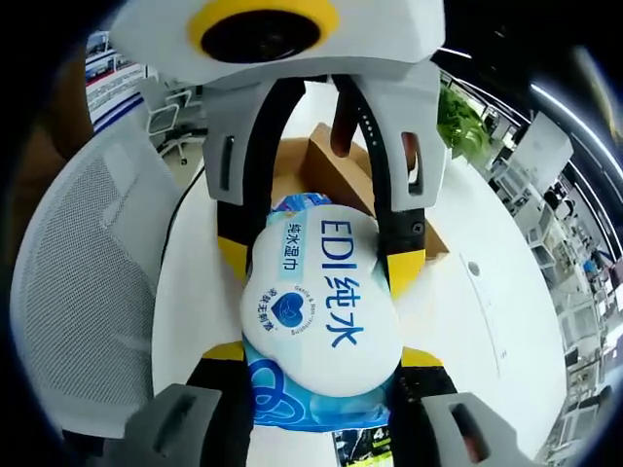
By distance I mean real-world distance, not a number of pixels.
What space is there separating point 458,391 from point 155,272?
51.6 cm

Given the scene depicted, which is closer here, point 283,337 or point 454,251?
point 283,337

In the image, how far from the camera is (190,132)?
1591mm

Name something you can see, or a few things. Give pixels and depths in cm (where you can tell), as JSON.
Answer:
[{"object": "mesh chair", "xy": [88, 263]}, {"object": "wet wipes pack", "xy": [319, 297], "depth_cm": 8.9}, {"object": "white table", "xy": [487, 292], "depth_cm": 34.5}, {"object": "brown shoe box", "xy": [326, 165], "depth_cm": 32.2}]

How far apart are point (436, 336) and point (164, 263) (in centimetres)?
43.3

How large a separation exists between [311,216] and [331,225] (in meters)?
0.014

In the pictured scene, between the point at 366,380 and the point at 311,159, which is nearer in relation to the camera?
the point at 366,380

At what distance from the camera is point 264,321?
0.082 m

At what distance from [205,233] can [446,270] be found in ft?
1.430

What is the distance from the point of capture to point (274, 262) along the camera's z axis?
0.329ft

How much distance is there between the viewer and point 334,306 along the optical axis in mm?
86

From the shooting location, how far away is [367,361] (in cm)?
7.2

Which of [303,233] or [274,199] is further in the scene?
[274,199]

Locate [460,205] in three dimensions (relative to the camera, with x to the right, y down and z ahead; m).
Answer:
(0.427, -0.138, 0.519)

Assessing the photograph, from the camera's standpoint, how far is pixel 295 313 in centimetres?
8.4

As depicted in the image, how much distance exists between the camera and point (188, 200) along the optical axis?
1.038 ft

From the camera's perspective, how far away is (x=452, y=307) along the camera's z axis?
0.304 m

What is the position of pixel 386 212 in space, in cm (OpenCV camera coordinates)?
(2.8, -1.6, 8.4)
